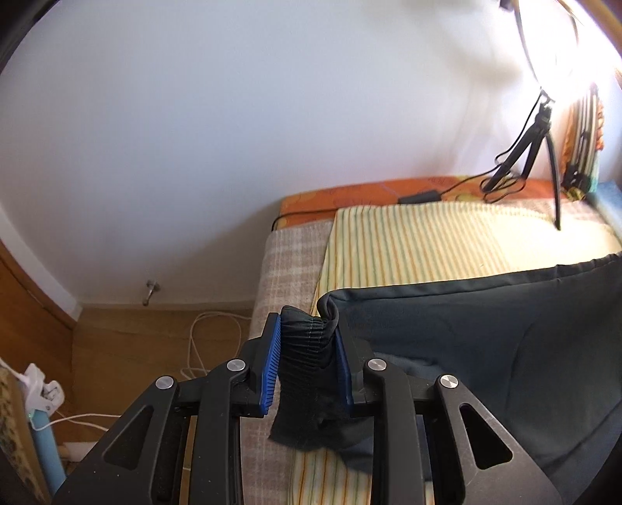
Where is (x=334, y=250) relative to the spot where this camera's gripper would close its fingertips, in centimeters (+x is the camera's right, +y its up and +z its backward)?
(3.2, 4.3, -15.8)

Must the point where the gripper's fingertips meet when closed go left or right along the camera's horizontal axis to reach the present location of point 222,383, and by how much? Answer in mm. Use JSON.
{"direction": "left", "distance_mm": 27}

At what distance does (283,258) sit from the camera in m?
0.302

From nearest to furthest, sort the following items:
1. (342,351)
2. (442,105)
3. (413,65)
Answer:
(342,351) → (413,65) → (442,105)

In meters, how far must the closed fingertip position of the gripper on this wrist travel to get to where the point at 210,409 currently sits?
0.082

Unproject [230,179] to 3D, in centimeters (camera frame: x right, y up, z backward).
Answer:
(-13.8, 13.8, -39.3)

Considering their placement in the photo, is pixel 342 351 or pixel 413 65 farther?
pixel 413 65

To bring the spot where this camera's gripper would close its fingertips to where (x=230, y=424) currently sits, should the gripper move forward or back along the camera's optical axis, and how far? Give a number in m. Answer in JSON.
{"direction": "back", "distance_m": 0.078}

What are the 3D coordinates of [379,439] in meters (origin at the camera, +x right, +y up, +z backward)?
(0.019, -0.049, -0.049)

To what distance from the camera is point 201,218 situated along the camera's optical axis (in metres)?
0.456

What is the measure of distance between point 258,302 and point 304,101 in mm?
283

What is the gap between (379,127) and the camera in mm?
320

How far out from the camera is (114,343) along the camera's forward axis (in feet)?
2.193

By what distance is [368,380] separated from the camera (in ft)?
0.236

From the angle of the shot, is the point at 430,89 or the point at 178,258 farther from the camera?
the point at 178,258

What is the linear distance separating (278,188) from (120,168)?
0.340 m

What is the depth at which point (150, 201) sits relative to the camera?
41.8cm

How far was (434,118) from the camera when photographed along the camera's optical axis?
296 mm

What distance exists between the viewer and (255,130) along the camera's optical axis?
32.8 centimetres

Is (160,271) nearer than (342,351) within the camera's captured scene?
No

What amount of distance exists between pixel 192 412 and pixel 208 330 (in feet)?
2.210

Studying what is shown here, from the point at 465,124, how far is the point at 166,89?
488 millimetres

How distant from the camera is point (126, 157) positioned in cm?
33.7

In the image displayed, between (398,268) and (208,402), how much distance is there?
0.233 metres

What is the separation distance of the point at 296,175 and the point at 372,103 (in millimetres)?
174

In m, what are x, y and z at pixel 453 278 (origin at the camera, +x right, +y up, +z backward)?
(0.156, -0.022, -0.226)

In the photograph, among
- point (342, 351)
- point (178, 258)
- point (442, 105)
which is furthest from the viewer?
point (178, 258)
